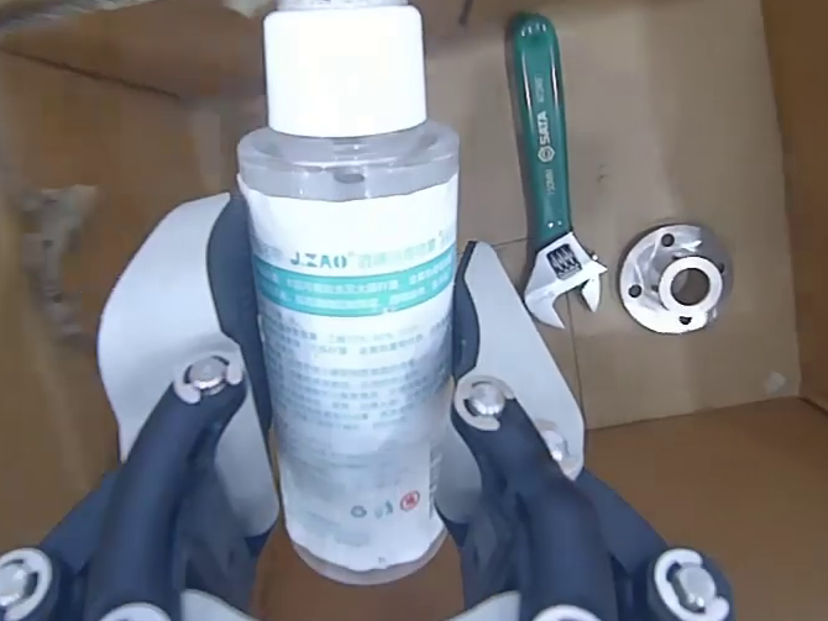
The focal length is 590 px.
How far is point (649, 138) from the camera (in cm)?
28.7
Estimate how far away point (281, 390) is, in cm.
12.1
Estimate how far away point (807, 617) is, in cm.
18.0
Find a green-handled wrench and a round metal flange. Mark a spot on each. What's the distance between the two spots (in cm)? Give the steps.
Green-handled wrench: pixel (548, 157), depth ≈ 28.5 cm
Round metal flange: pixel (675, 279), depth ≈ 29.0 cm
Gap in the image plane ≈ 8.8 cm
Depth gap = 29.0 - 28.5 = 0.5 cm
Straight-line distance = sqrt(gap in the image plane^2 + depth gap^2) = sqrt(8.8^2 + 0.5^2) = 8.8 cm
